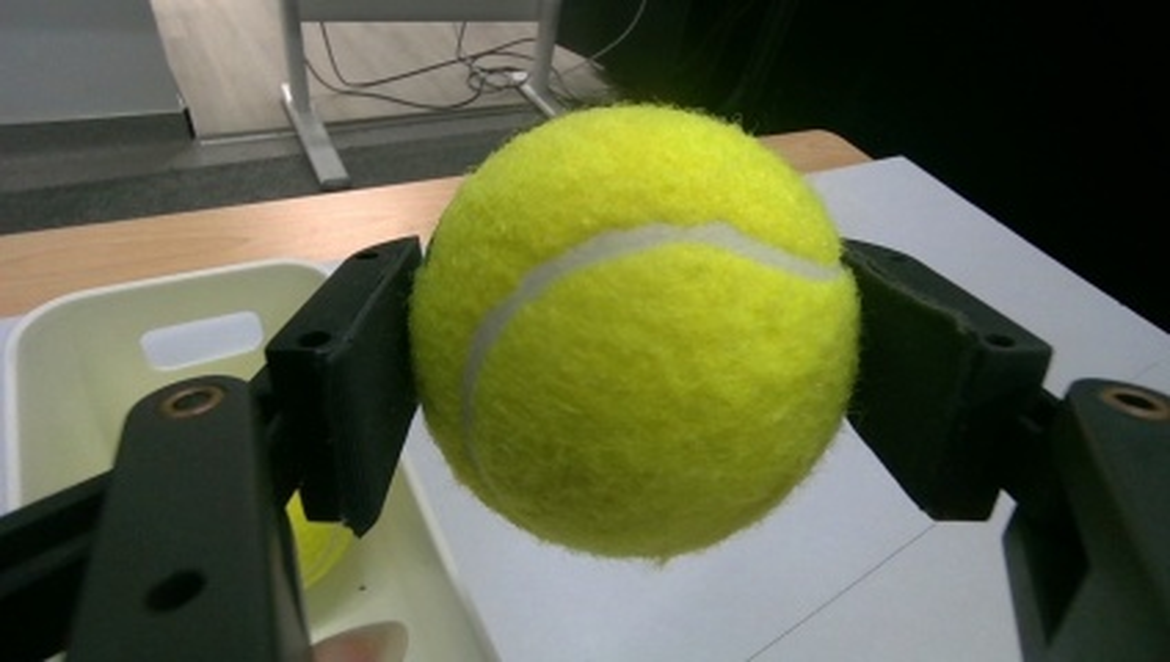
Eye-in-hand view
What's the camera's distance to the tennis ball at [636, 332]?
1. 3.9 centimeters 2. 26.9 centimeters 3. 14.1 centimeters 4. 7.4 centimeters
4.
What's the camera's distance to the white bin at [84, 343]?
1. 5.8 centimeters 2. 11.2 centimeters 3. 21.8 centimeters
3.
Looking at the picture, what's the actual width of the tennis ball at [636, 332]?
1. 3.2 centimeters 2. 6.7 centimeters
2.
